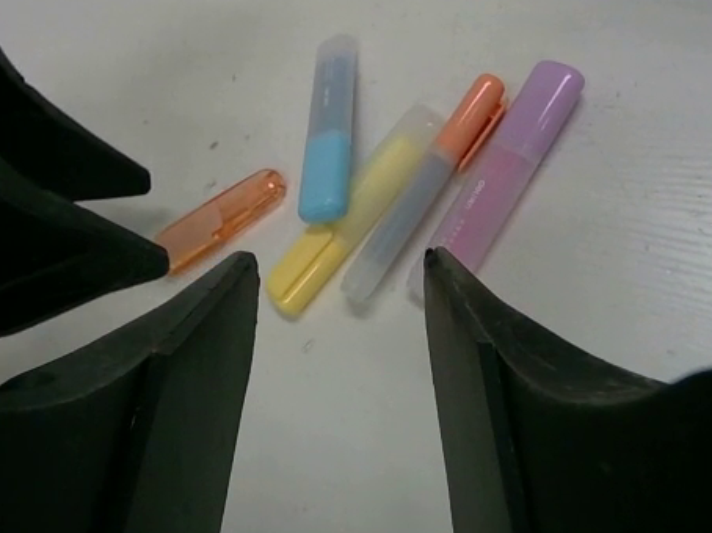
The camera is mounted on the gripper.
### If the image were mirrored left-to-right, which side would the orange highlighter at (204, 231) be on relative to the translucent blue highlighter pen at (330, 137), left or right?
Right

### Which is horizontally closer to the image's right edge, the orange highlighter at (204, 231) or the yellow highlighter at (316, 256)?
The yellow highlighter

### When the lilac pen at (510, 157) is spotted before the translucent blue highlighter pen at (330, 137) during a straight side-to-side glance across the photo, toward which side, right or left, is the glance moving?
Left

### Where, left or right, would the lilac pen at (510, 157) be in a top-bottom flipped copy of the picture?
Right

